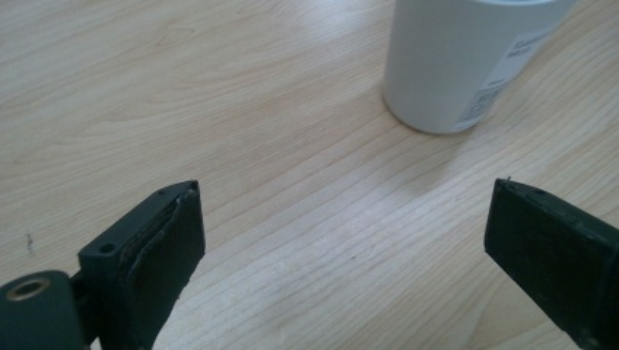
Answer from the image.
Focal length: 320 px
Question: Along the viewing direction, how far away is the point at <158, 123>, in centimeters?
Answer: 21.9 centimeters

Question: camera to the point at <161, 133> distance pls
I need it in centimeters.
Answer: 21.5 centimeters

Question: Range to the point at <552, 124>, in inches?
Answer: 8.0 inches

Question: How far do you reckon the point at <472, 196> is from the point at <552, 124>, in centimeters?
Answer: 7.8 centimeters

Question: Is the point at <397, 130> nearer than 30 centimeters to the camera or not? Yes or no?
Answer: yes

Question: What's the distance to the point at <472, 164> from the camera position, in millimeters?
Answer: 194 millimeters

